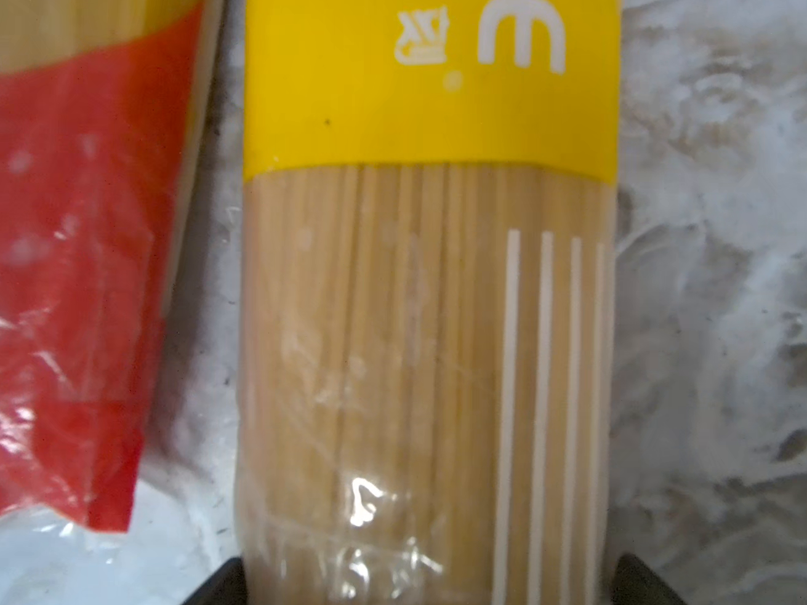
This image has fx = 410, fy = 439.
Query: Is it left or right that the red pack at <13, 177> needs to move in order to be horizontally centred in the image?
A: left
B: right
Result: B
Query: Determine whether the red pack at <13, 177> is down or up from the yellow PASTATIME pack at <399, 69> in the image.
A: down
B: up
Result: A
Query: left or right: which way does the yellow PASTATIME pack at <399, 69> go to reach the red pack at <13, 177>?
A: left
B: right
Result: A
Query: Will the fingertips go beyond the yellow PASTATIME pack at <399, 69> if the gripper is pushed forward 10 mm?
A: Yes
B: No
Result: B
